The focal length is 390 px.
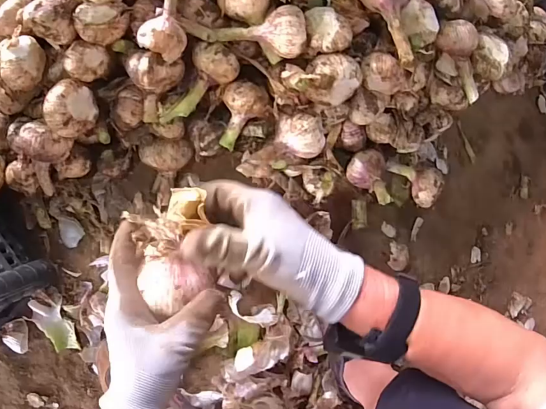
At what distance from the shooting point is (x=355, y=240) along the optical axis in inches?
20.59

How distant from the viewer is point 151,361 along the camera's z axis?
0.252 m

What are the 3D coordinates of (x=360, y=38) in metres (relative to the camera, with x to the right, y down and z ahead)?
(0.105, -0.180, 0.400)

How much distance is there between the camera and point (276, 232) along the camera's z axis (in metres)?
0.272

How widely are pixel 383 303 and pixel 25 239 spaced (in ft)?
1.404

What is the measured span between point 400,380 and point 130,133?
1.218 ft

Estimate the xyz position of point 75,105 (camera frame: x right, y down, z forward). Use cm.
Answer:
(-18.7, -10.3, 34.2)

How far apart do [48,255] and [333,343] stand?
36.8cm

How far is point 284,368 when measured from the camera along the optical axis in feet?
1.645

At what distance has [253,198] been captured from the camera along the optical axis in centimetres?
29.3

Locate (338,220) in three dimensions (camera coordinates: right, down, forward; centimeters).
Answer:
(8.6, 1.9, 50.8)

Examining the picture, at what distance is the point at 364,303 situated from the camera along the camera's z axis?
0.274 m

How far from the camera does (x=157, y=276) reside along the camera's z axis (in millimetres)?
276

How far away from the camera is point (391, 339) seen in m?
0.275

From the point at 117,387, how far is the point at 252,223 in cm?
16.1

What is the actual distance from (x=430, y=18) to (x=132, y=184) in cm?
40.5

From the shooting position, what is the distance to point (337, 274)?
272 millimetres
